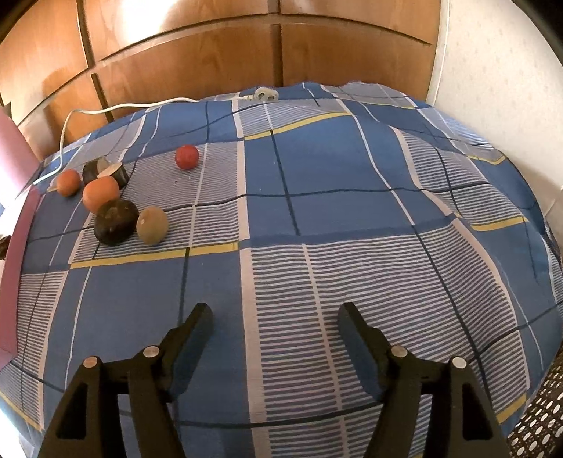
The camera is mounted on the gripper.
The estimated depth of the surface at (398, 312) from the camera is 0.115 m.
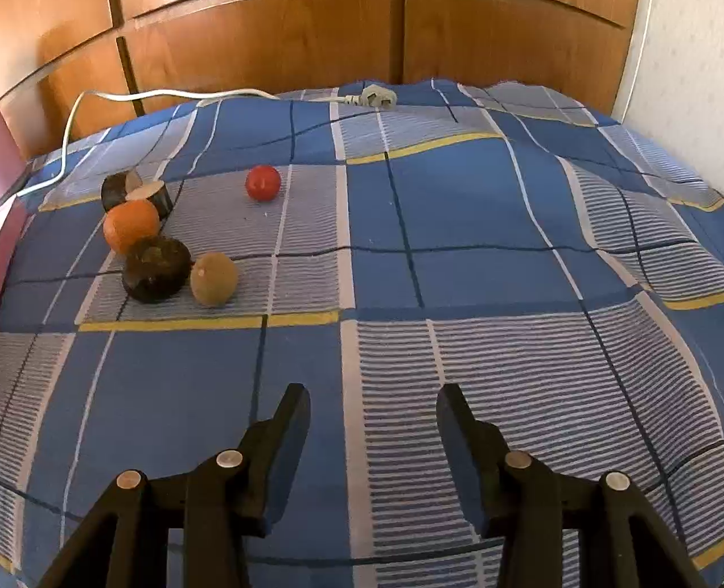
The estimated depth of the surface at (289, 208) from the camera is 0.231 m.
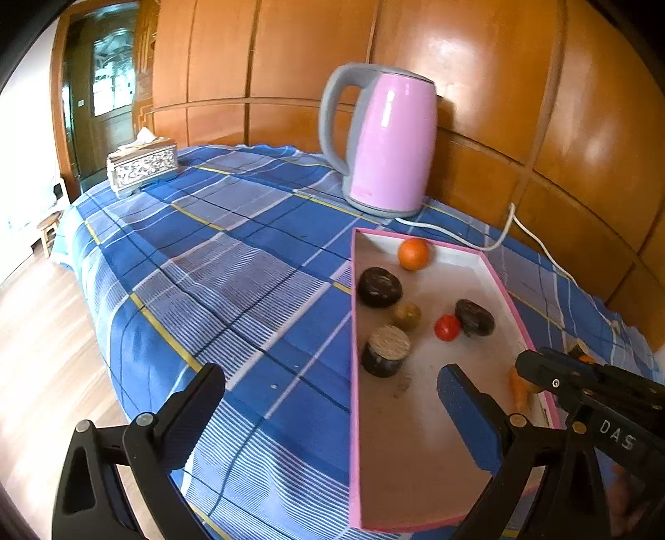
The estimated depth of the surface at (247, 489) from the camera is 0.130 m.
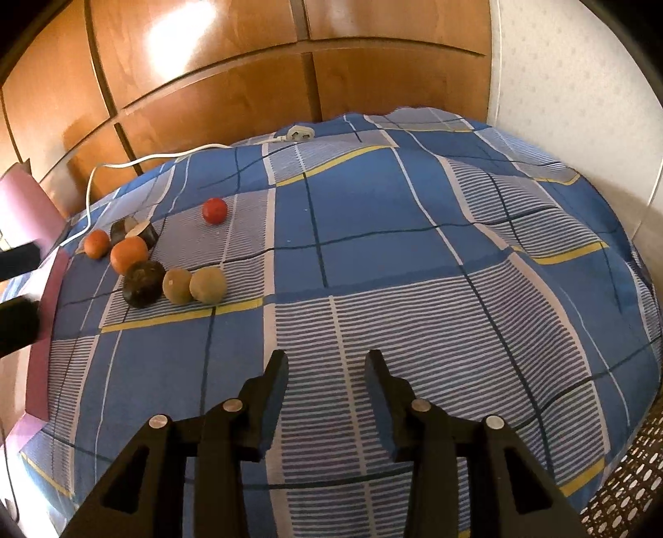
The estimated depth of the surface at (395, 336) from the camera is 0.134 m.
